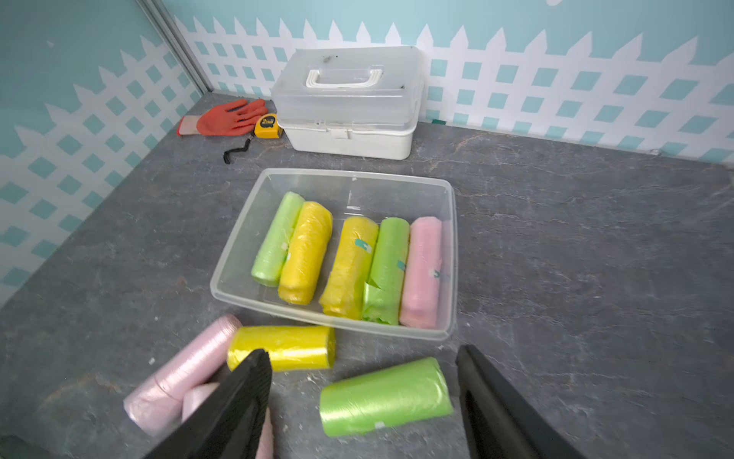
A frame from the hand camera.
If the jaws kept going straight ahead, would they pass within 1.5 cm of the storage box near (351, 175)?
No
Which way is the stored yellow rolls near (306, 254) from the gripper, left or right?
left
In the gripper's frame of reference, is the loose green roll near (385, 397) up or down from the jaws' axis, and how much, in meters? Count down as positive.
0.200
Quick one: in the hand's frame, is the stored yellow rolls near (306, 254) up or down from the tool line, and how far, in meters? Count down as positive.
0.121
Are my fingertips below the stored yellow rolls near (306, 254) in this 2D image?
Yes
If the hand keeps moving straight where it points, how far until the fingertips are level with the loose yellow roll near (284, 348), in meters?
0.155
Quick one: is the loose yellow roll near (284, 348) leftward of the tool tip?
Yes
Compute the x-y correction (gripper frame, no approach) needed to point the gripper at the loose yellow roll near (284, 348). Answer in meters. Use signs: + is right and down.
-0.097, 0.183
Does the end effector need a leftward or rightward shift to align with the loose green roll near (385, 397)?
right
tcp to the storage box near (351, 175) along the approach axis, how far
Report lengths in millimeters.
319
